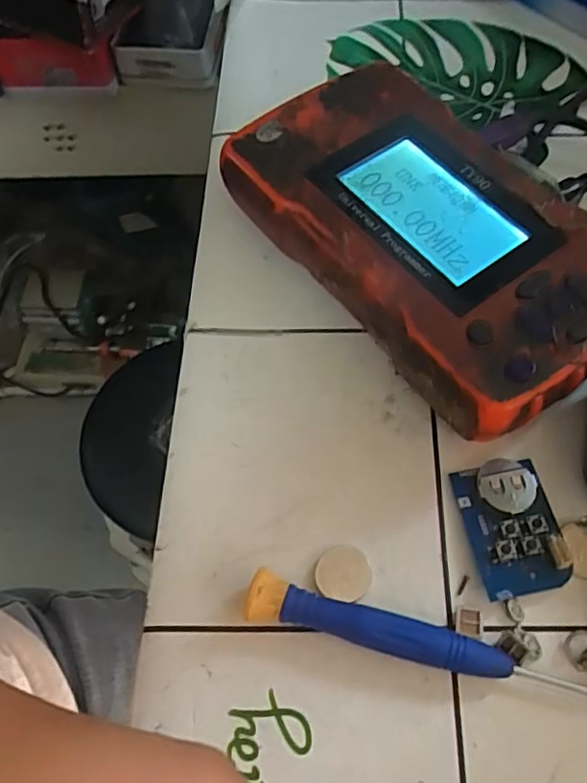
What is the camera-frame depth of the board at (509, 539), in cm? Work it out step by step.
Edge pixels: (480, 467), (520, 597)
Actual span parallel to the image plane ≈ 4.9 cm
Span in the image = sqrt((520 - 480)^2 + (597 - 467)^2) = 136 px
Focal length ≈ 590 px
Depth = focal length * actual span / span in the image = 590 * 4.9 / 136 = 21.3 cm
